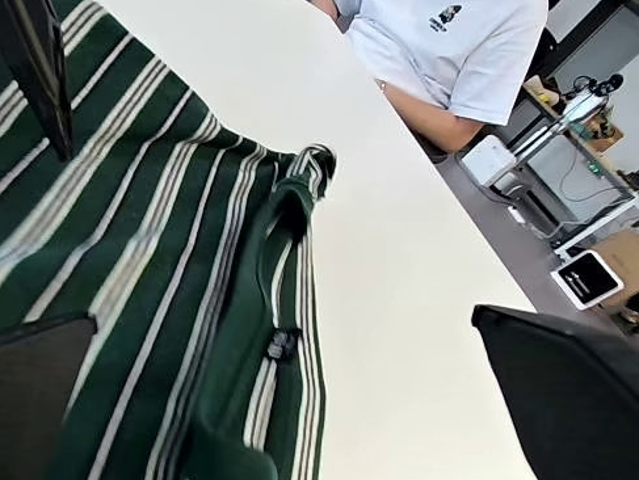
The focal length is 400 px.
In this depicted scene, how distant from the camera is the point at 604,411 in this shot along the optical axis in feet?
0.194

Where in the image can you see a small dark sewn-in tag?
(274, 345)

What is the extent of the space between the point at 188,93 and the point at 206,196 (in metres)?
0.081

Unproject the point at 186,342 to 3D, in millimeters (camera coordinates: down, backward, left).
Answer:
(42, -156, 54)

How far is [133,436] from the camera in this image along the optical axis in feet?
0.404

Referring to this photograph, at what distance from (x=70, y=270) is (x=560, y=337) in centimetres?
15.8

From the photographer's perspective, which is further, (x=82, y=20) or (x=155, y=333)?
(x=82, y=20)

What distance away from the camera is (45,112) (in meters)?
0.141

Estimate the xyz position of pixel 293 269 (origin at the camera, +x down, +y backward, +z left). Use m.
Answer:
(0.017, -0.222, 0.015)

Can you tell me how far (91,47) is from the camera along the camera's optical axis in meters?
0.226

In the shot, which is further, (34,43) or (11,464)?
(34,43)

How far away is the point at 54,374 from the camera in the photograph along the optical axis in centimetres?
7.7

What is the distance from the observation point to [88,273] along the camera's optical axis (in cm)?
15.2

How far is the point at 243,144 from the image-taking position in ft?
0.890

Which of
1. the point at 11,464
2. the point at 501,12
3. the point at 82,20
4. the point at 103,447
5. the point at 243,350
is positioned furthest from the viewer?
the point at 501,12

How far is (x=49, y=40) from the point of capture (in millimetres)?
140

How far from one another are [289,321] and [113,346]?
0.082 metres

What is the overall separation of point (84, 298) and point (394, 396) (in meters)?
0.161
